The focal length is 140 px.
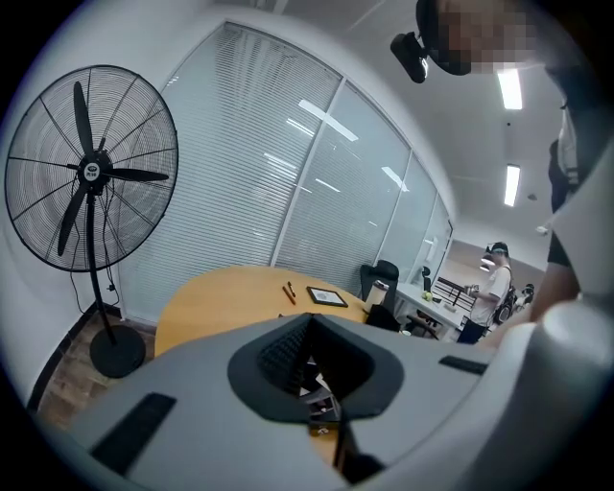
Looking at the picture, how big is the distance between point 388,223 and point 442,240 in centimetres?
211.4

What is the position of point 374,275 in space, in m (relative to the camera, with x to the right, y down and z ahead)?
(0.659, 0.310, 1.367)

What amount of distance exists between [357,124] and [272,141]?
0.743 m

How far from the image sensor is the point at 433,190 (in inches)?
67.78

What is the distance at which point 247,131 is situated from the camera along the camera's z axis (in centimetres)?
69.3

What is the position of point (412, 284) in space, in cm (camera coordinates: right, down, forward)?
(176.5, 67.8, 213.6)

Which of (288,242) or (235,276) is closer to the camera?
(235,276)

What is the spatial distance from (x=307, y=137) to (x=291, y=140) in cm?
12.3

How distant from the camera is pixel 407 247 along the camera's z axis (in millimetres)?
1727

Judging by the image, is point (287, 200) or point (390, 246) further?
point (390, 246)

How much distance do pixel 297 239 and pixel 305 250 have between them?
0.374ft

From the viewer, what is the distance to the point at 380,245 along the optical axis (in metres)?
1.457

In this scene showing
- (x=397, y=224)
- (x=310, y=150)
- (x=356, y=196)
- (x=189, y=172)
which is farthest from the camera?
(x=397, y=224)

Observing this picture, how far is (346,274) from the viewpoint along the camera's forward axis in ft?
4.440

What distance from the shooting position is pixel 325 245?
3.773ft

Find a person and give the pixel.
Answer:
(494,289)

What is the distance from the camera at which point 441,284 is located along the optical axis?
261.0cm

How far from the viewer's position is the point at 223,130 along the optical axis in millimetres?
633
